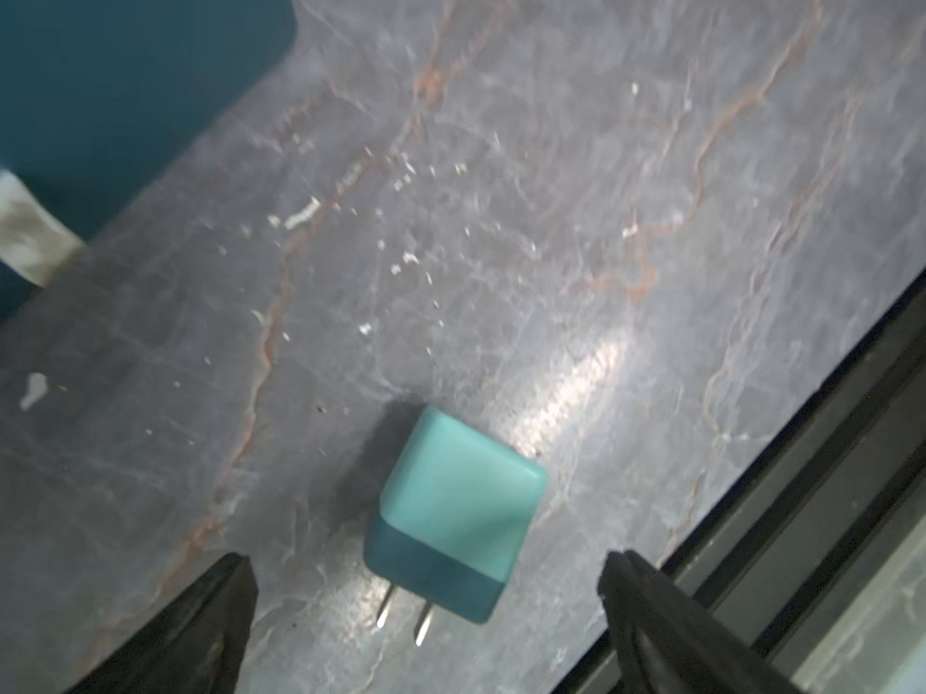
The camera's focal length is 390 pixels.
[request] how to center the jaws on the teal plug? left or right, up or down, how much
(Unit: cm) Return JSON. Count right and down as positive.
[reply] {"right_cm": 0.9, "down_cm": -0.2}
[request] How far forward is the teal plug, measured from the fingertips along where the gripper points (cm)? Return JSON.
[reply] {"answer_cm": 1.8}
